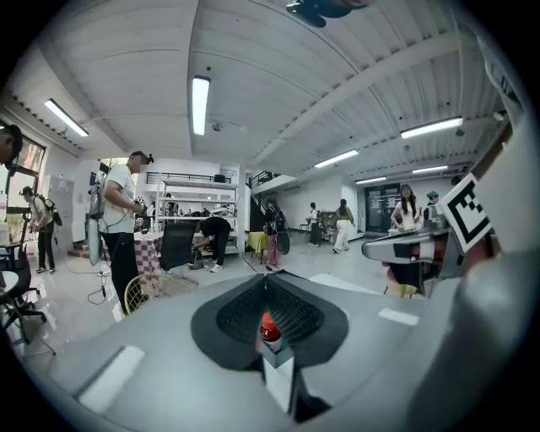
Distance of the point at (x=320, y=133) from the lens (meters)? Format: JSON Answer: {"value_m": 2.46}
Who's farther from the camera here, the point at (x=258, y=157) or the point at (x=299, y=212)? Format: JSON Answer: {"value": "point at (x=299, y=212)"}
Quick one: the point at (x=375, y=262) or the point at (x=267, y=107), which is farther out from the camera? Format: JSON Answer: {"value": "point at (x=375, y=262)"}
